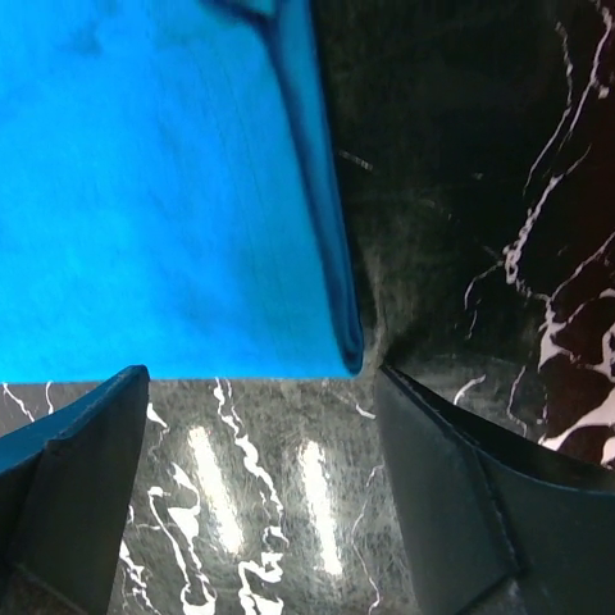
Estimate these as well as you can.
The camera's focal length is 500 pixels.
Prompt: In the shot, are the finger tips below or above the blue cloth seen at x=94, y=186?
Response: below

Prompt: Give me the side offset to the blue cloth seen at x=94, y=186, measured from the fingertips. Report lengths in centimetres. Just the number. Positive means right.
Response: -5.0

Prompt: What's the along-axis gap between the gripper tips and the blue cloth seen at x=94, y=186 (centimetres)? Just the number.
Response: 4.6

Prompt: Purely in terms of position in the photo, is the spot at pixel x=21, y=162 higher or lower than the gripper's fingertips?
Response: higher

